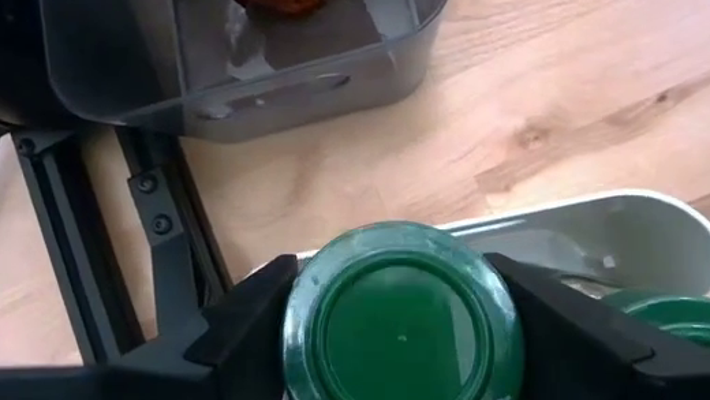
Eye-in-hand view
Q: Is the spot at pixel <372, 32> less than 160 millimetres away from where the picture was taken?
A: Nope
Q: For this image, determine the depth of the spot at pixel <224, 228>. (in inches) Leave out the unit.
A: 8.7
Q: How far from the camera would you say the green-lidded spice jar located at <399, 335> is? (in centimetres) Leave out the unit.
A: 7.8
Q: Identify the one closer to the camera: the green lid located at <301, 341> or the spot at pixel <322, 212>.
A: green lid located at <301, 341>
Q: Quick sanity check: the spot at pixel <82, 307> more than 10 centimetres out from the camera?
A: Yep
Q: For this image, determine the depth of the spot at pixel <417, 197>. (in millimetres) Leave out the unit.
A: 208
